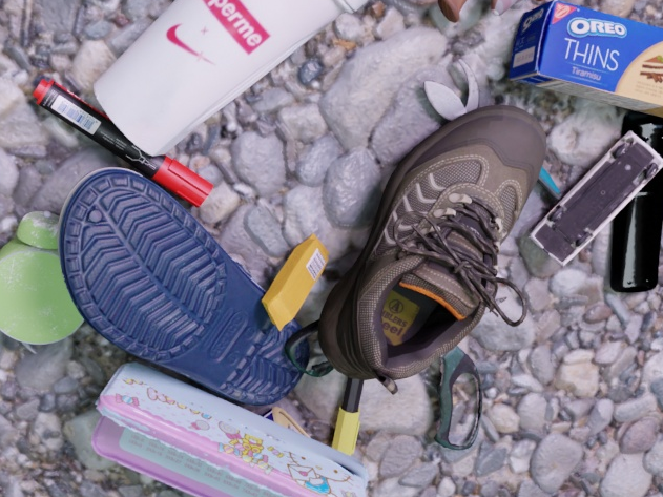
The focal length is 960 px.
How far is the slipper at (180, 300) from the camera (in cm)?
73.0
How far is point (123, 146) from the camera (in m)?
0.704
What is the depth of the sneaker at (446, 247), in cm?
67.6
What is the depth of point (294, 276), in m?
0.730
